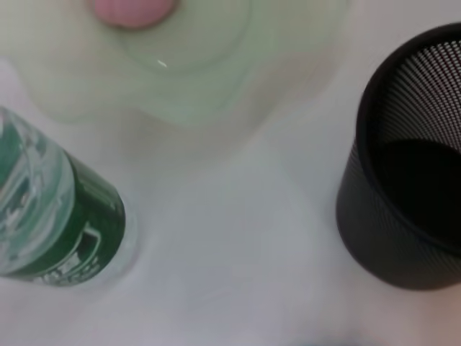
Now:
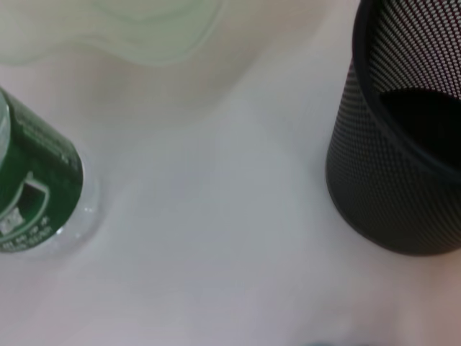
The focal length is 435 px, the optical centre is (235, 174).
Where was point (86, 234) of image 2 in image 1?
[125, 267]
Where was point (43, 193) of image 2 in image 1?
[96, 238]
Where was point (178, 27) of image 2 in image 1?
[204, 80]
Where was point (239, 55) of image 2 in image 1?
[258, 106]
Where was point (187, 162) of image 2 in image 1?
[213, 202]
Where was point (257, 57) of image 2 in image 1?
[274, 107]
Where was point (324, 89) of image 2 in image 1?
[335, 137]
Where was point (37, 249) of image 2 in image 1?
[86, 282]
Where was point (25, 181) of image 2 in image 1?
[84, 229]
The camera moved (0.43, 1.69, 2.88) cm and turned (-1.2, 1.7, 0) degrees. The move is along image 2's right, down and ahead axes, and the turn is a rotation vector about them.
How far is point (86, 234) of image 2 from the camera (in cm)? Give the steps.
Same point in image 1: (125, 267)
Lens distortion: small
Without the rotation = (125, 267) rotated by (1.2, -1.7, 0) degrees = (112, 258)
Shift in x = 112 − 86 = 26 px
Pixels from centre = 112 − 235 = -123 px
Depth = (focal length × move right − pixels from centre × move ahead) / shift = (435 × 0.43 − (-123) × 2.88) / 26 = (187.05 − (-354.24)) / 26 = 541.29 / 26 = 20.8 cm
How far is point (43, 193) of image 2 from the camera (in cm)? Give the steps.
Same point in image 1: (96, 238)
Lens distortion: small
Without the rotation = (96, 238) rotated by (1.2, -1.7, 0) degrees = (82, 229)
Shift in x = 82 − 43 = 39 px
Pixels from centre = 82 − 235 = -153 px
Depth = (focal length × move right − pixels from centre × move ahead) / shift = (435 × 0.43 − (-153) × 2.88) / 39 = (187.05 − (-440.64)) / 39 = 627.69 / 39 = 16.1 cm
